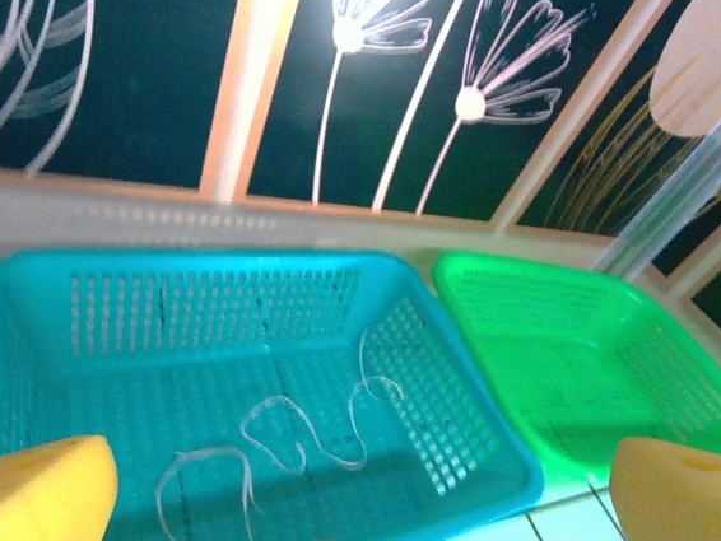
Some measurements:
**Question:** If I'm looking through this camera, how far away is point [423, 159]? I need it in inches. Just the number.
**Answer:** 20.5

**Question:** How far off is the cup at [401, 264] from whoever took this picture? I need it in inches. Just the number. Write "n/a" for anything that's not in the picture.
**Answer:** n/a

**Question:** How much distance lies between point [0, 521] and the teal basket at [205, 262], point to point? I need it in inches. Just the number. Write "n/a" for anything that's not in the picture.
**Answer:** 13.8

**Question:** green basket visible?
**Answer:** yep

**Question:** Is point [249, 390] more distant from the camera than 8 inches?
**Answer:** yep

